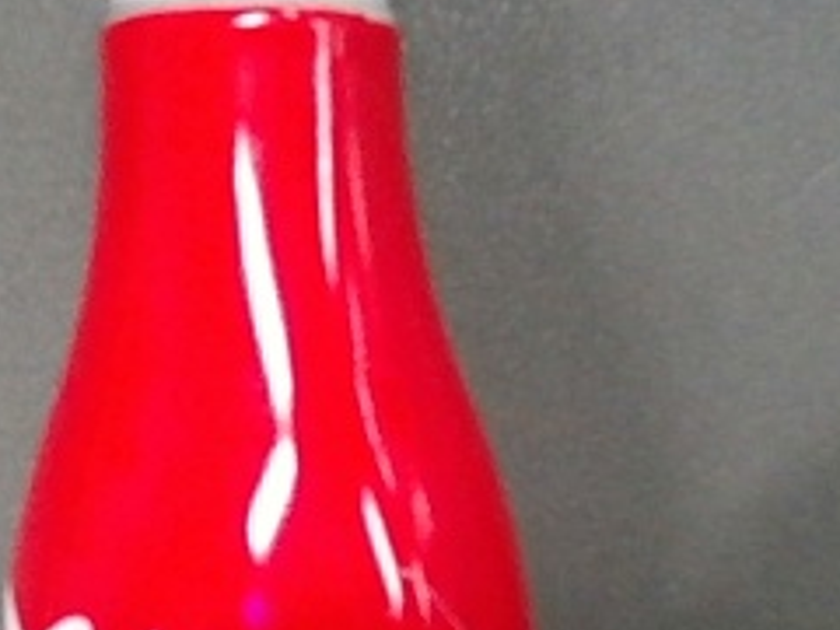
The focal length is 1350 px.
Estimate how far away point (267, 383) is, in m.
0.111
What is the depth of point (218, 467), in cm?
11.0
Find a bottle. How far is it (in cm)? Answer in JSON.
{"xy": [267, 603], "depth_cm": 10.9}
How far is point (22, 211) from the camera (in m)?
0.153
